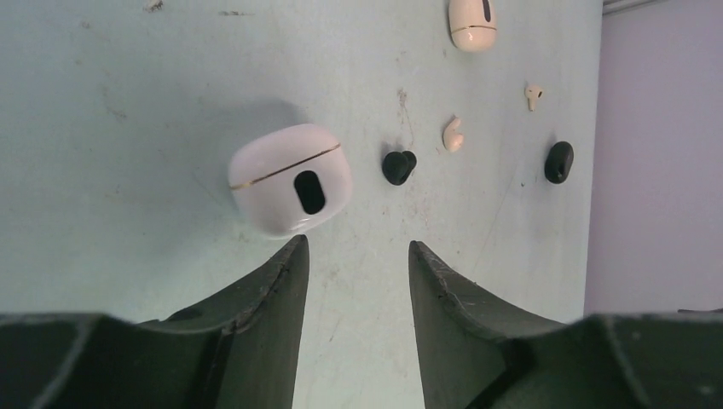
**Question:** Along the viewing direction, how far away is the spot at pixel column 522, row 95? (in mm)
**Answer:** 410 mm.

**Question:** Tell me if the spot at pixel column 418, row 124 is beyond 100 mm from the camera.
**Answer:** Yep.

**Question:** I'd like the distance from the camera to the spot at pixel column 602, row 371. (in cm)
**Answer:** 4 cm.

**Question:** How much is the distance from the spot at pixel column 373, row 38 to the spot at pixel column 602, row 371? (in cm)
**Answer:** 22 cm.

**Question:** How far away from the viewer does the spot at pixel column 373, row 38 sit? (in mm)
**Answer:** 224 mm.

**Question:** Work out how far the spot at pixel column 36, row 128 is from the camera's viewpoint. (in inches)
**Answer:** 4 in.

